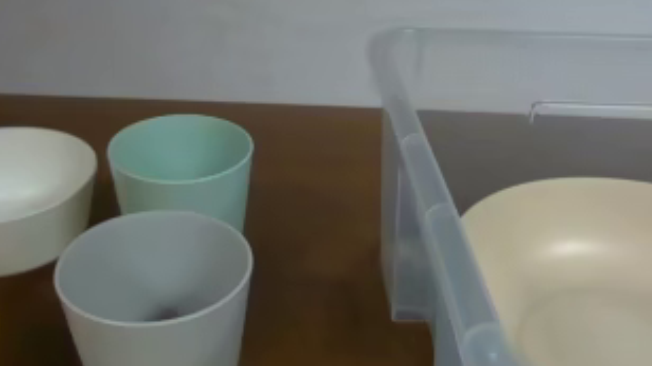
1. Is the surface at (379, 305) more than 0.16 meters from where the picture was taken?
Yes
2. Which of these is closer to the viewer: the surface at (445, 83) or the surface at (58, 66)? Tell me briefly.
The surface at (445, 83), by the look of it.
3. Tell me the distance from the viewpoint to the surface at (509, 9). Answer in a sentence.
That's 0.598 meters.
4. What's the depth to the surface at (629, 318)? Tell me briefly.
About 0.348 meters from the camera.
